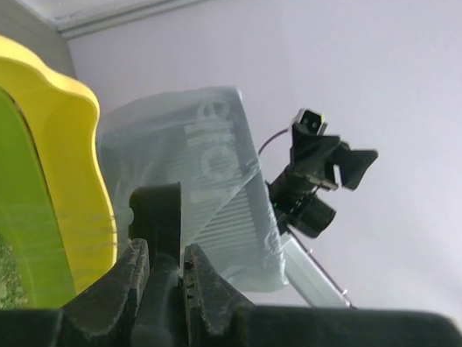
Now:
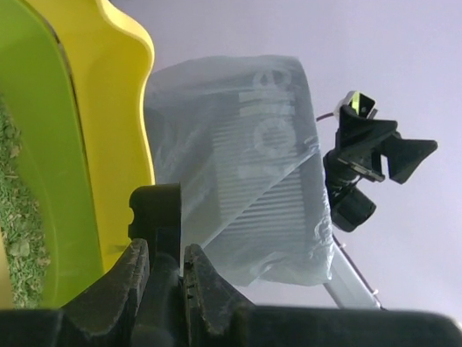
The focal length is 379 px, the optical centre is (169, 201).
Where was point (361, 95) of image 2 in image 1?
[309, 112]
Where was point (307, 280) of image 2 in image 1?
[266, 288]
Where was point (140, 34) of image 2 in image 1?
[83, 92]
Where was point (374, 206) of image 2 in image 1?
[333, 212]
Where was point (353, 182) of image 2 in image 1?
[313, 192]
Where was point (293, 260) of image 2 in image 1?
[251, 271]
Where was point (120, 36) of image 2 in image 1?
[66, 95]
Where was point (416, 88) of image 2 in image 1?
[358, 95]
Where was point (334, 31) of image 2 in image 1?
[278, 51]
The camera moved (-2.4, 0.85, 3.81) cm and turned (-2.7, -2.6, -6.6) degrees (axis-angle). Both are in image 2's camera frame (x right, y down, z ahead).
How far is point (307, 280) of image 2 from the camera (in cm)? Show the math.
Same point in image 1: (266, 288)
Lens distortion: small
With the camera's turn undone = (266, 288) rotated by (2.7, 2.6, 6.6) degrees = (274, 282)
Parallax in x = 274 - 307 = -33 px
Pixels from centre = 274 - 169 = 105 px
Depth = (focal length × move right - pixels from centre × move ahead) / parallax = (379 × (-2.4) - 105 × 3.81) / (-33) = (-909.6 - 400.05) / (-33) = -1309.65 / (-33) = 39.7 cm
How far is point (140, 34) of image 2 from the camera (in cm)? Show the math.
Same point in image 1: (83, 92)
Lens distortion: small
With the camera's turn undone = (83, 92) rotated by (2.7, 2.6, 6.6) degrees = (114, 65)
Parallax in y = 65 - 34 = 31 px
Pixels from centre = 65 - 201 = -136 px
Depth = (focal length × move down - pixels from centre × move ahead) / parallax = (379 × 0.85 - (-136) × 3.81) / 31 = (322.15 - (-518.16)) / 31 = 840.31 / 31 = 27.1 cm
